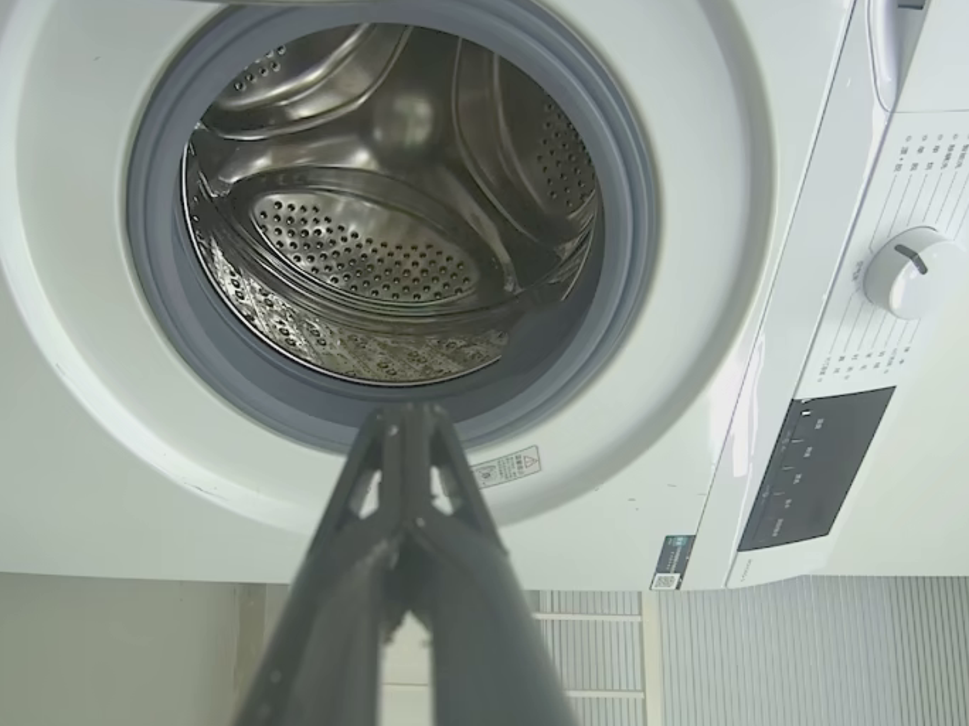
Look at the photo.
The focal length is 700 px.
Prompt: Where is the big white front-loading washing machine located at (129, 133) relative to the control dial in the image, left or right?
Response: left

Prompt: Which way in the image, up or down, should the robot move the big white front-loading washing machine located at (129, 133) to put it at the control dial?
Response: down

Prompt: Can you tell me if the control dial is narrow enough for a gripper that opens to 11 cm? True or false?
Response: true

